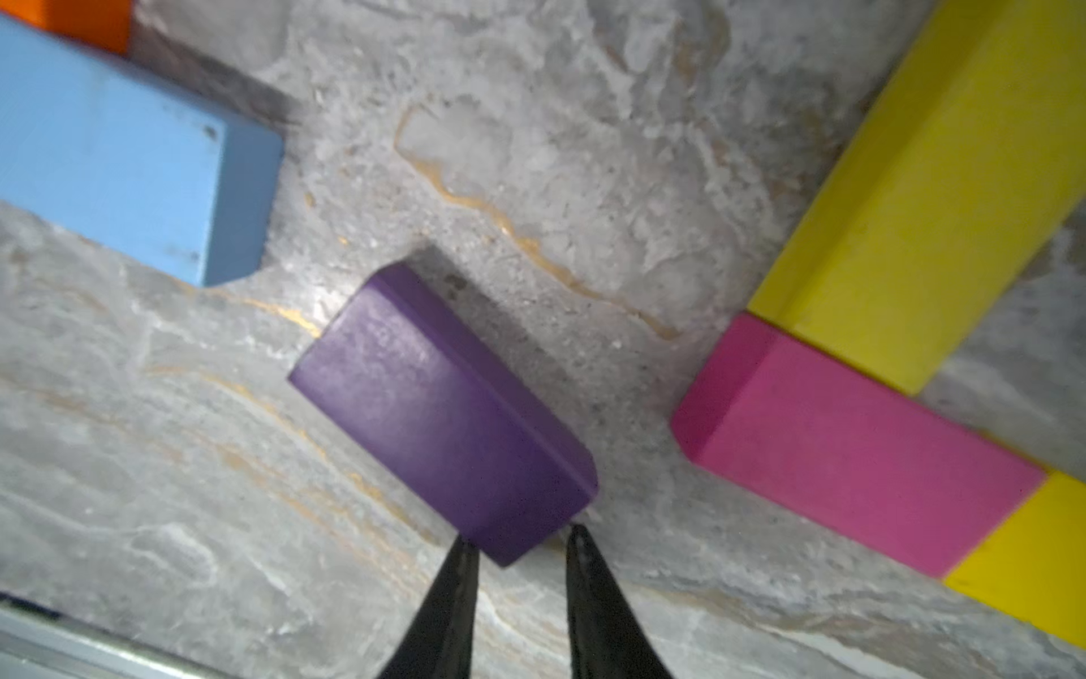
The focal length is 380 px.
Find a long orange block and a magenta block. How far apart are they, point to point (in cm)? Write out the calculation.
Long orange block: at (92, 29), depth ≈ 6.6 cm
Magenta block: at (782, 420), depth ≈ 7.0 cm
Offset in the image plane ≈ 13.9 cm
Depth offset = 7.0 - 6.6 = 0.4 cm
Straight-line distance = √(offset in the image plane² + depth offset²) = √(13.9² + 0.4²) = 13.9 cm
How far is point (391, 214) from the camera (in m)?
0.078
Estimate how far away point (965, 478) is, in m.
0.072
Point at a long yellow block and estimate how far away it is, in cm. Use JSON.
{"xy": [956, 182], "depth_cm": 5.8}
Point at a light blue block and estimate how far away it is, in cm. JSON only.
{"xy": [130, 161], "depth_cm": 6.4}
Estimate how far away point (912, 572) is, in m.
0.098
